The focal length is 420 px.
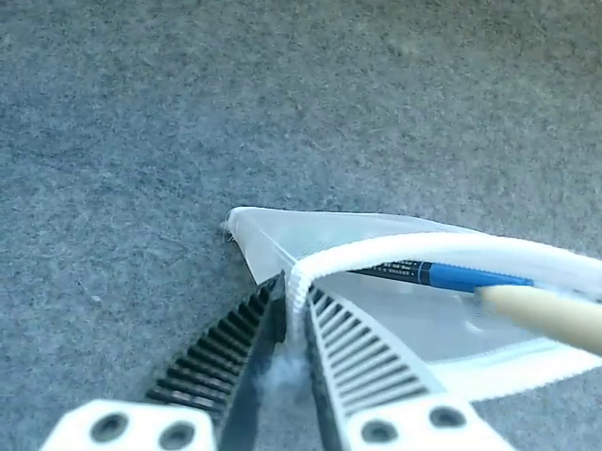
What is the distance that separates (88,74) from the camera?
1.051ft

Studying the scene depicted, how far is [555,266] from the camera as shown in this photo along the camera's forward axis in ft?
0.464

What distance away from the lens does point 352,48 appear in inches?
14.54

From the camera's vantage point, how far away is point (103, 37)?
12.94 inches

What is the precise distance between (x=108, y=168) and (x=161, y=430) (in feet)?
0.900

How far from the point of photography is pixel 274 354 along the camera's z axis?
118 mm

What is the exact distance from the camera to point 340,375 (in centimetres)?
8.9

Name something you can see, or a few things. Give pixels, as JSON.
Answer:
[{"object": "blue pen", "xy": [461, 276]}]

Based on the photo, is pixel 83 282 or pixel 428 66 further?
pixel 428 66

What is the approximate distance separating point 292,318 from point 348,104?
0.270 m

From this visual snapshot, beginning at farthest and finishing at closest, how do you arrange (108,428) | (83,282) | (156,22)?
(156,22) → (83,282) → (108,428)

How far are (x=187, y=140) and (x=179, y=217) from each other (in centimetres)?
6.1

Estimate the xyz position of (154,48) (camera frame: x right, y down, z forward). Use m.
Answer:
(-0.113, -0.139, 0.335)

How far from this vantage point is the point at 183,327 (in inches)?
11.50

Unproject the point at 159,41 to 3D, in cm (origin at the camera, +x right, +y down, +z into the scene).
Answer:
(-11.0, -14.5, 33.7)

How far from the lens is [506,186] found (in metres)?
0.368

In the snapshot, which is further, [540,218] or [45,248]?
[540,218]

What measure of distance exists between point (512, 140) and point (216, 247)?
275 millimetres
